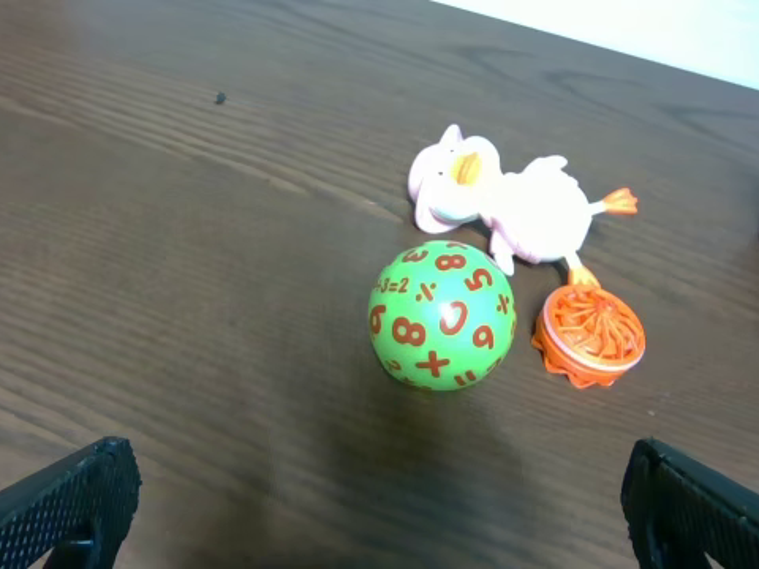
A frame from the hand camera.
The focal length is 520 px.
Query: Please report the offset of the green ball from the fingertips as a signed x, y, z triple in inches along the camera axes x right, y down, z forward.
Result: 1.1, -1.1, 4.2
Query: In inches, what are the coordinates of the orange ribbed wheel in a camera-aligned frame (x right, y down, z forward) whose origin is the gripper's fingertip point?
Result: 4.2, -0.4, 6.0
